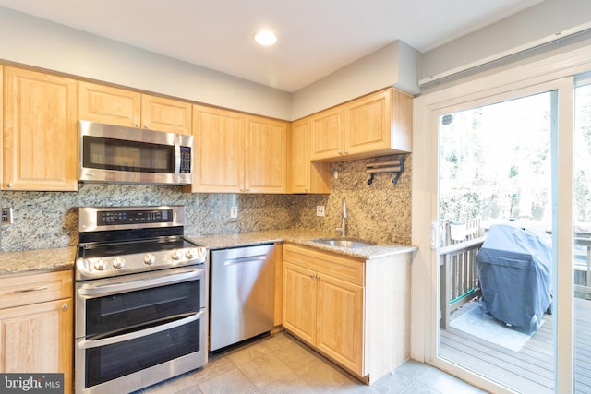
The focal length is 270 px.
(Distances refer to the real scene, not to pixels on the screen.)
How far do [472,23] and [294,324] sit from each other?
2687mm

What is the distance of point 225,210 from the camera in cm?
292

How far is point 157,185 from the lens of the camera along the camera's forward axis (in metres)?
2.51

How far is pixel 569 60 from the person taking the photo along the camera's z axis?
1.52 metres

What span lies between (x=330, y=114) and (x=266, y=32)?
0.93 metres

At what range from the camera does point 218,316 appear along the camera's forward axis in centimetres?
223

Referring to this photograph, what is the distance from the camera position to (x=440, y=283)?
7.24ft

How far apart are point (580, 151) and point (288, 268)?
2.17 meters

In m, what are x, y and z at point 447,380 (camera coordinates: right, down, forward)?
(1.09, 1.32, 1.96)

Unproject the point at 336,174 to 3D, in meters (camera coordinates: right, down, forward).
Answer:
(0.45, -0.24, 2.96)

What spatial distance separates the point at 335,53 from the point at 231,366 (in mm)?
2633

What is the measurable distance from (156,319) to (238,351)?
0.80 metres

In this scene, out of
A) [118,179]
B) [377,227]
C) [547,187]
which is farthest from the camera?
[377,227]

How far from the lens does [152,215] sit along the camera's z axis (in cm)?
238

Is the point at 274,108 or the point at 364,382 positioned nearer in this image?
the point at 364,382

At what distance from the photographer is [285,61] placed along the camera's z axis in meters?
2.36

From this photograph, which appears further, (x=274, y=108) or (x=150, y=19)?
(x=274, y=108)

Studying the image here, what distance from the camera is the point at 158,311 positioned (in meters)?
1.92

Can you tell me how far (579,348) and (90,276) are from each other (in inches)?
114

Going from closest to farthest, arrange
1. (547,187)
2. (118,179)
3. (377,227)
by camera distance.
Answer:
1. (547,187)
2. (118,179)
3. (377,227)

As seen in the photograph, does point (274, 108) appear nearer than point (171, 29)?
No

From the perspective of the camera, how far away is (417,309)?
2.19m

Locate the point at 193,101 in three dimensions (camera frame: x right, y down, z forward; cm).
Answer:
(-90, -85, 241)
